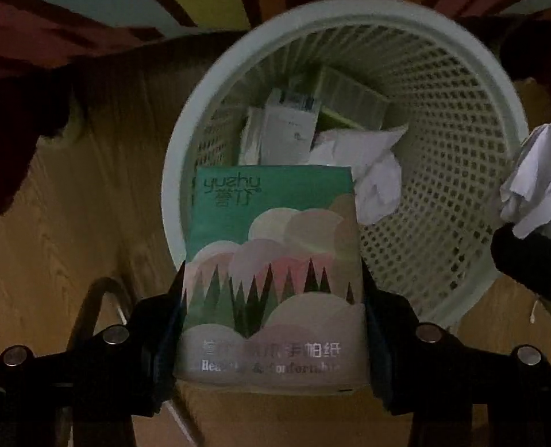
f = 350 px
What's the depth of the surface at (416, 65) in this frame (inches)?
8.8 inches

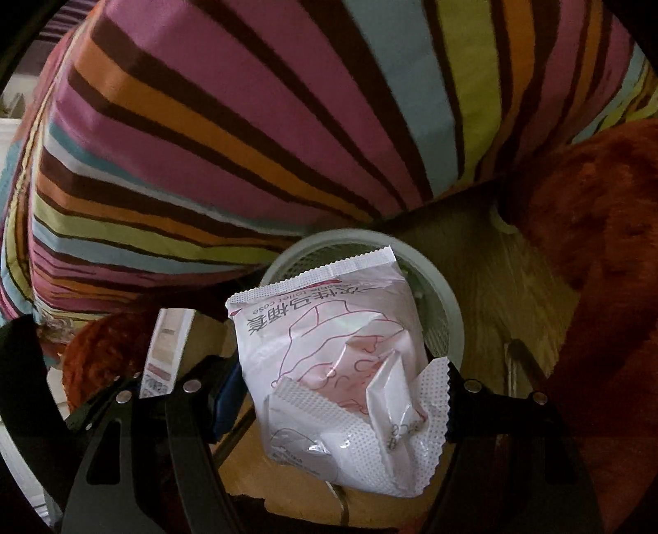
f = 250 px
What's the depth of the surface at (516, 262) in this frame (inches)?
15.2 inches

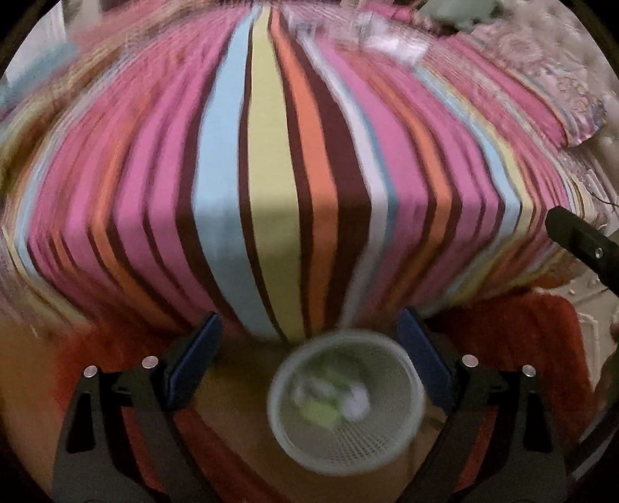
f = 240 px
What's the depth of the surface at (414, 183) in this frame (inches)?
6.1 inches

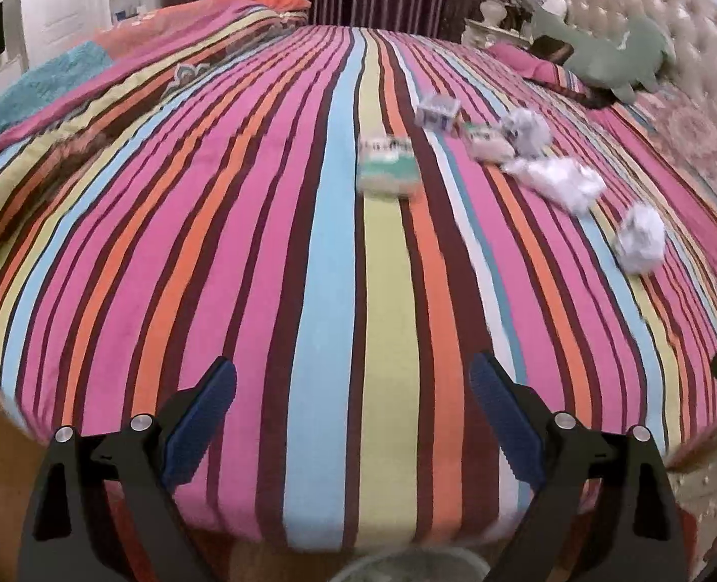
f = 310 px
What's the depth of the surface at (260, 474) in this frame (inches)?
5.1 inches

